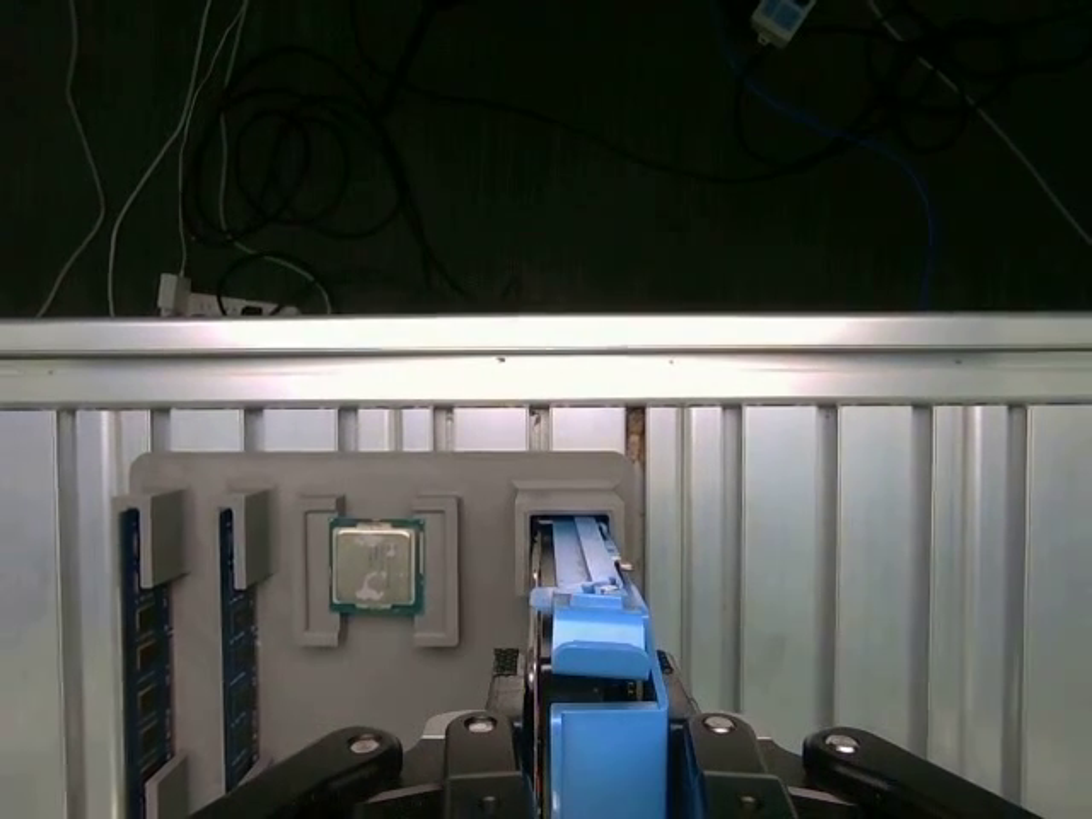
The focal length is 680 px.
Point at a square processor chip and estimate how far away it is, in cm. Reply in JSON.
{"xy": [372, 553], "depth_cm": 26.1}
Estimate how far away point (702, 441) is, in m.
0.280
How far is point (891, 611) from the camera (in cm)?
28.2
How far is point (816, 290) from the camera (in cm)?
108.8
